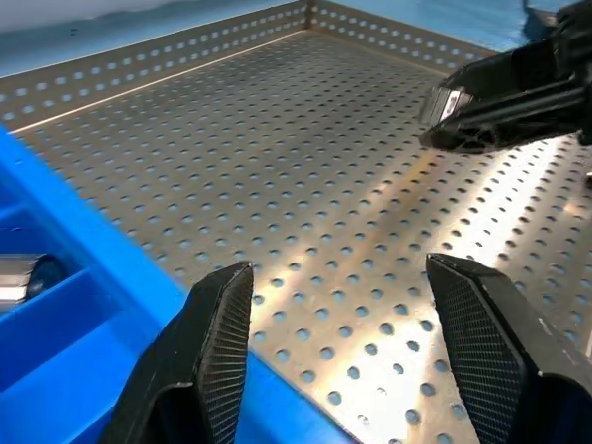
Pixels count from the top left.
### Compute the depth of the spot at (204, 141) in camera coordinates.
329 mm.

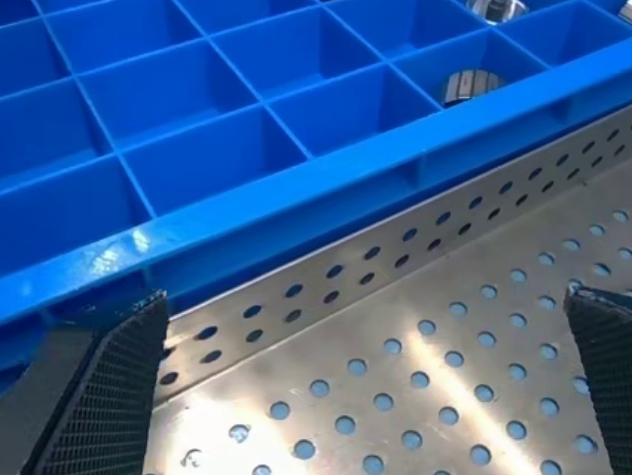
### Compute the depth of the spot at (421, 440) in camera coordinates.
188 mm.

